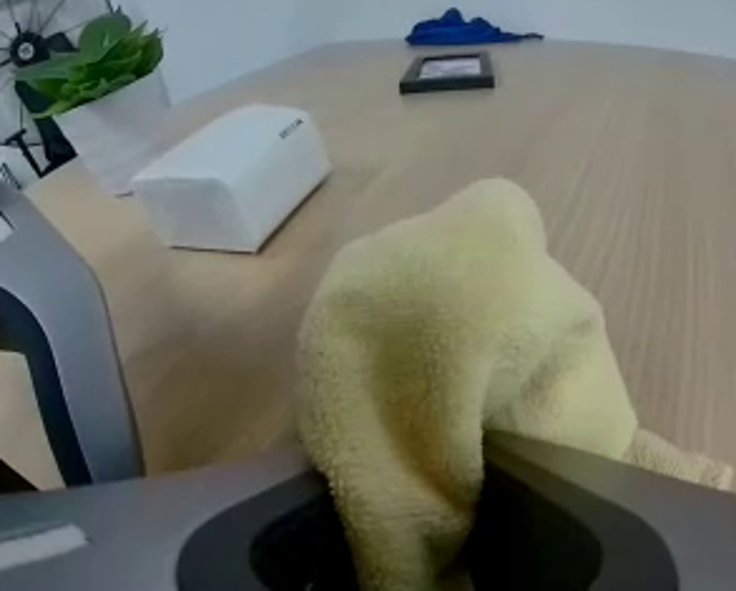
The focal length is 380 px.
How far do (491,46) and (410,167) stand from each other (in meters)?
0.495

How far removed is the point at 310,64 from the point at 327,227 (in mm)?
619

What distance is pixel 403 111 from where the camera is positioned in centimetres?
36.3

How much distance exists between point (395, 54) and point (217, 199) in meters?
0.571

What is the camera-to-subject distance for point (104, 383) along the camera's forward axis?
0.099m

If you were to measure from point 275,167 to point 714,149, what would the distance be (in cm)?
32.8

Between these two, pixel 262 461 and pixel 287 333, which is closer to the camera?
pixel 262 461

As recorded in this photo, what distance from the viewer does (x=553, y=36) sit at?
0.551m

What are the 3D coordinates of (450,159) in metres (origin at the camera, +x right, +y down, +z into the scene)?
(0.061, -0.102, 0.268)

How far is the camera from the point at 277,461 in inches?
3.46

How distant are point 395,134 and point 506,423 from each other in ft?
0.960

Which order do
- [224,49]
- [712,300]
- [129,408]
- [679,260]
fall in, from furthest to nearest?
[224,49] > [679,260] > [712,300] > [129,408]

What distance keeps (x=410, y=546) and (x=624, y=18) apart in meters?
0.773

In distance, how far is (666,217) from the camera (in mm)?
170

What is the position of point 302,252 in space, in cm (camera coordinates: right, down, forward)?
(-3.8, -2.4, 22.1)

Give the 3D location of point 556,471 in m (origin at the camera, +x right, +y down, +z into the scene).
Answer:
(0.038, 0.038, 0.070)

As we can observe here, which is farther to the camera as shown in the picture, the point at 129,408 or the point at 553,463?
the point at 129,408

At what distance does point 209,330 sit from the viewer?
19.2cm

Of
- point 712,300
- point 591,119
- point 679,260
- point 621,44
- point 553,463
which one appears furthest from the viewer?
point 621,44

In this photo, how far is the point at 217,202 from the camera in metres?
0.209

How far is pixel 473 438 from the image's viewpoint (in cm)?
8.1

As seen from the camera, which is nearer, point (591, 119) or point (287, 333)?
point (287, 333)

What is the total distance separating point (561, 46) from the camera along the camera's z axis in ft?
1.664
